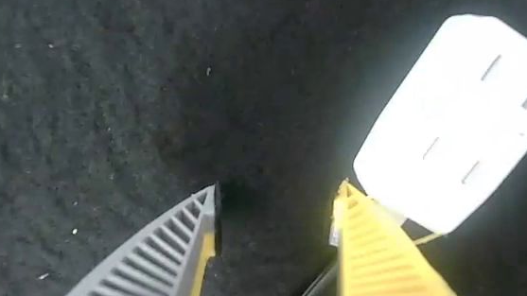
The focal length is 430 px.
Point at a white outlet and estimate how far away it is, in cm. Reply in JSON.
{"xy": [484, 92], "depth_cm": 11.2}
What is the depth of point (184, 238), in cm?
10.3
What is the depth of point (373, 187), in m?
0.124
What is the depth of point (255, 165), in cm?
12.8
